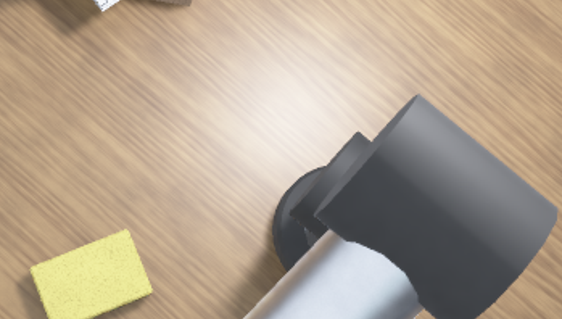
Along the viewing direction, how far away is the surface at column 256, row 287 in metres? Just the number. 1.233
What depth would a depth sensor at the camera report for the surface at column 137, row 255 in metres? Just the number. 1.191
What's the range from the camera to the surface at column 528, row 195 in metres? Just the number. 0.736
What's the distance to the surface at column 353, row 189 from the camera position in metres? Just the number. 0.716
